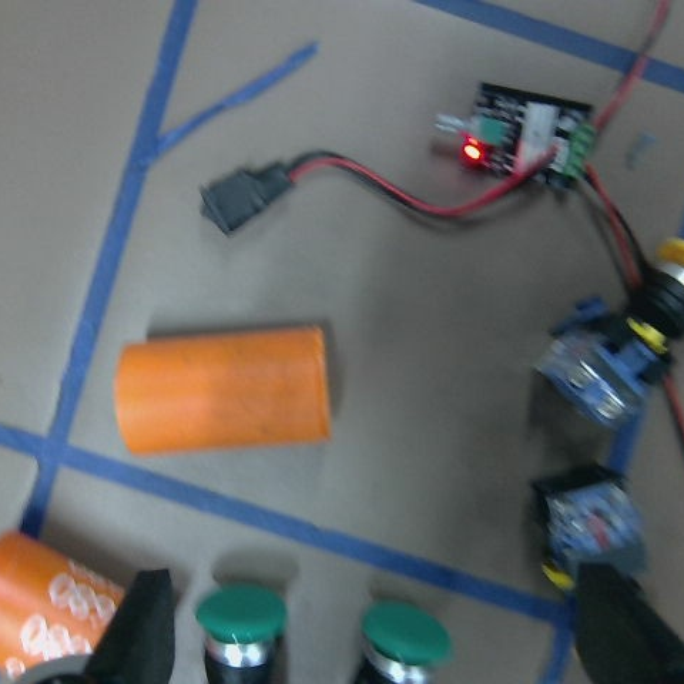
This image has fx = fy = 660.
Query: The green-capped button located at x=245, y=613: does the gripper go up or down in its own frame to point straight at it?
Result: down
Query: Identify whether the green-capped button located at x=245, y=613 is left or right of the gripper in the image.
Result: left
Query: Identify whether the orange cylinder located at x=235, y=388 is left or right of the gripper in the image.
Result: left
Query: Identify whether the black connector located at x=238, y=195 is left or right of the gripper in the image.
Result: left
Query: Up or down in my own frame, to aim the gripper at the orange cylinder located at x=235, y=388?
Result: up
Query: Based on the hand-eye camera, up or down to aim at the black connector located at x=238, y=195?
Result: up
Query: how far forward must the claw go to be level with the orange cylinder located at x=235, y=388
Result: roughly 92 mm
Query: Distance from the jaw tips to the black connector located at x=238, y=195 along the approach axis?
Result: roughly 126 mm
